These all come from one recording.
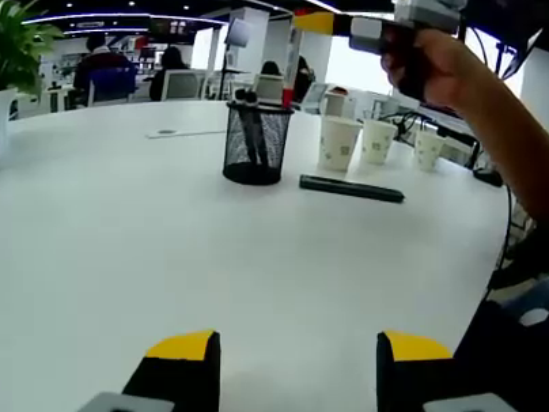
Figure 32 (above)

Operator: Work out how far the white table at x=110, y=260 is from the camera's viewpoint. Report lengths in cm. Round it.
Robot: 20 cm
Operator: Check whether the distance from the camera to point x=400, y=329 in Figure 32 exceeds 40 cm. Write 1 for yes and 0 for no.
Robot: 0
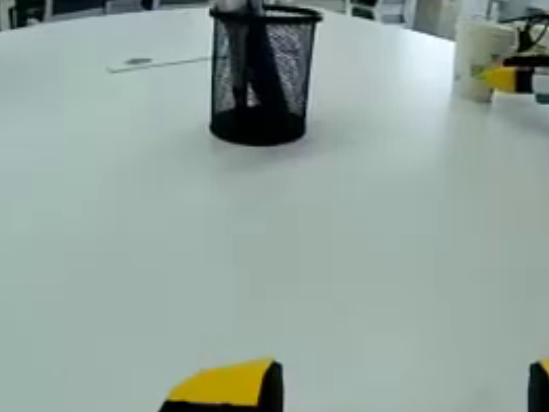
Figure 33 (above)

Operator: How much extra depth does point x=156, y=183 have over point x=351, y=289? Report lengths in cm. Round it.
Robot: 8 cm
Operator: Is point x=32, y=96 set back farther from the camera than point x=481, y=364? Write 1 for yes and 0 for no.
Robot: 1
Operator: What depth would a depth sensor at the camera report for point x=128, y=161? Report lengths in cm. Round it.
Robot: 31 cm
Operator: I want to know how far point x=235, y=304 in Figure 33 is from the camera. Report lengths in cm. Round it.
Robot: 20 cm
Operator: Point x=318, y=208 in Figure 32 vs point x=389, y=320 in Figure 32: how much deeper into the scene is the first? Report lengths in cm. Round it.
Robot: 15 cm
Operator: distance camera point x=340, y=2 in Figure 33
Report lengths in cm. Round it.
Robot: 324 cm
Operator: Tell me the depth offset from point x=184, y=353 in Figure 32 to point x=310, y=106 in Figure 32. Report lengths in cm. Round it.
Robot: 384 cm
